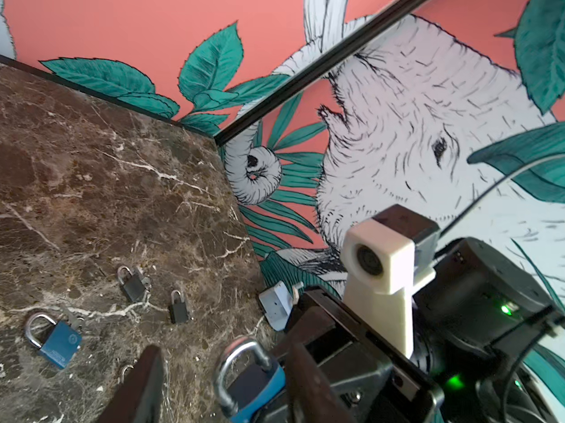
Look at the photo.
How far into the scene is pixel column 288, row 48, counting from the camera? Roughly is fine.
=> 727 millimetres
What depth would a depth sensor at the camera report for pixel column 467, row 304? Roughly is fine.
=> 254 millimetres
What distance is pixel column 47, row 202 from the camera at? Roughly is fine.
=> 359 millimetres
Find the depth of pixel column 198, row 224. Roughly is fine.
=> 647 millimetres
